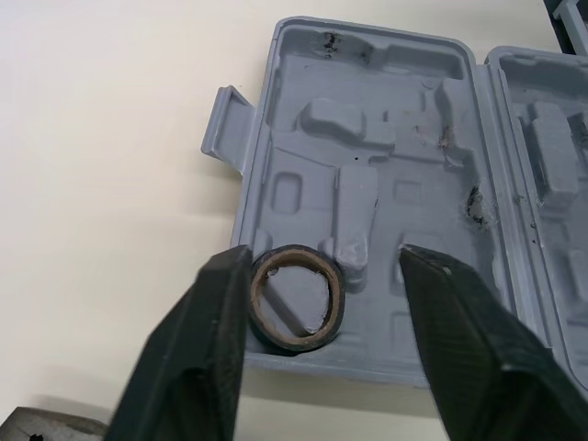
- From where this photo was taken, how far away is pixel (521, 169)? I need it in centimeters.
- 17.9 centimeters
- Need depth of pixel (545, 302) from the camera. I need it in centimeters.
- 15.0 centimeters
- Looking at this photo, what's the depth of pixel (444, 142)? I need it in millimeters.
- 196 millimeters
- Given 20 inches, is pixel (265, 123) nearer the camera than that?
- Yes
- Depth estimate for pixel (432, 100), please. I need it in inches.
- 8.3 inches
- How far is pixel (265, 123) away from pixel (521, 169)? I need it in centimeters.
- 13.0 centimeters
